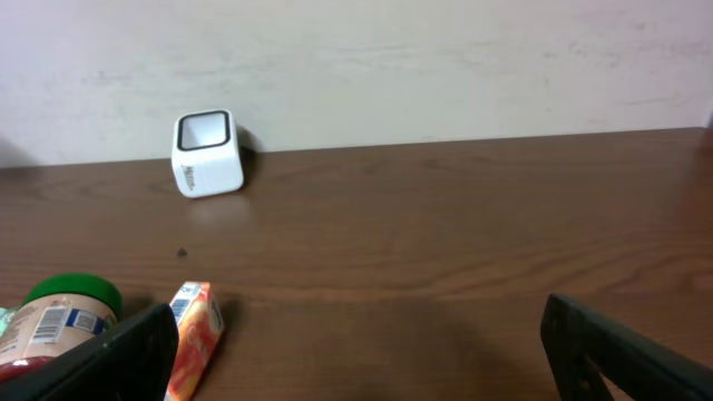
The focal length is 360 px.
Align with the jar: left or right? left
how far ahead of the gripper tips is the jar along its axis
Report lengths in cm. 12.1cm
